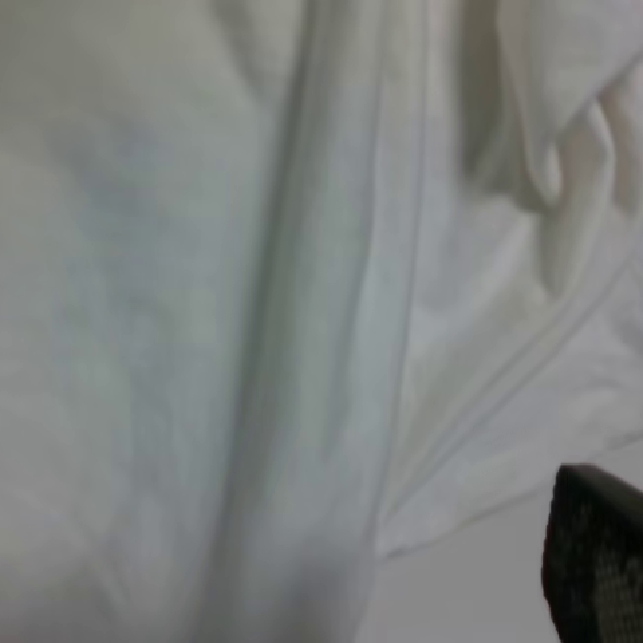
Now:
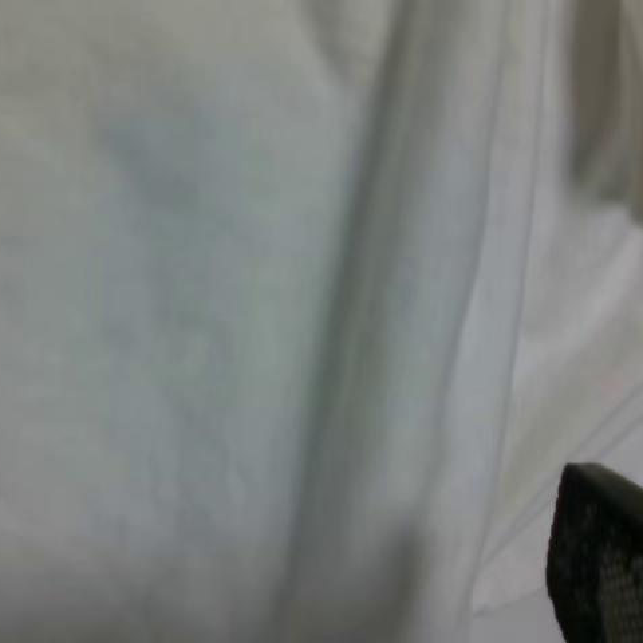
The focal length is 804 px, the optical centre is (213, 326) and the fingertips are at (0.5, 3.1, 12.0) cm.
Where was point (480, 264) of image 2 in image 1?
[375, 251]
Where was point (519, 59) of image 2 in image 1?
[401, 74]
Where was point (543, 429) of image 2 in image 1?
[438, 392]
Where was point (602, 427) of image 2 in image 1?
[489, 389]
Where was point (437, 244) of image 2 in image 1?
[337, 235]
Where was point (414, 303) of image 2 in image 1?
[319, 287]
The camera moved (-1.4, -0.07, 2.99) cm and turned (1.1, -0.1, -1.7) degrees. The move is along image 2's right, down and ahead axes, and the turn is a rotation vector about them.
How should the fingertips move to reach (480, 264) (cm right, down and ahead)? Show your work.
Same point in image 1: (375, 251)
Lens distortion: small
With the camera's turn undone = (375, 251) rotated by (-1.1, 0.1, 1.7) degrees = (378, 271)
Shift in x = 378 - 480 = -102 px
Pixels from centre = 378 - 213 = 165 px
Depth = (focal length * move right - pixels from centre * move ahead) / shift = (804 * (-1.4) - 165 * 2.99) / (-102) = (-1125.6 - 493.35) / (-102) = -1618.95 / (-102) = 15.9 cm
Right of the camera = (x - centre x) * depth / focal length = (480 - 213) * 15.9 / 804 = 5.3 cm
Down from the camera = (y - centre y) * depth / focal length = (264 - 326) * 15.9 / 804 = -1.2 cm
From the fingertips = (right, down, depth) - fingertips = (5.3, -1.2, 15.9) - (0.5, 3.1, 12.0) = (4.8, -4.3, 3.9) cm
Between the fingers? no
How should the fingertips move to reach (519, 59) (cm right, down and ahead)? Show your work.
Same point in image 1: (401, 74)
Lens distortion: small
With the camera's turn undone = (401, 74) rotated by (-1.1, 0.1, 1.7) degrees = (409, 96)
Shift in x = 409 - 519 = -110 px
Pixels from centre = 409 - 213 = 196 px
Depth = (focal length * move right - pixels from centre * move ahead) / shift = (804 * (-1.4) - 196 * 2.99) / (-110) = (-1125.6 - 586.04) / (-110) = -1711.64 / (-110) = 15.6 cm
Right of the camera ≈ 5.8 cm
Down from the camera ≈ -5.1 cm
From the fingertips = (right, down, depth) - fingertips = (5.8, -5.1, 15.6) - (0.5, 3.1, 12.0) = (5.3, -8.2, 3.6) cm
Between the fingers? no
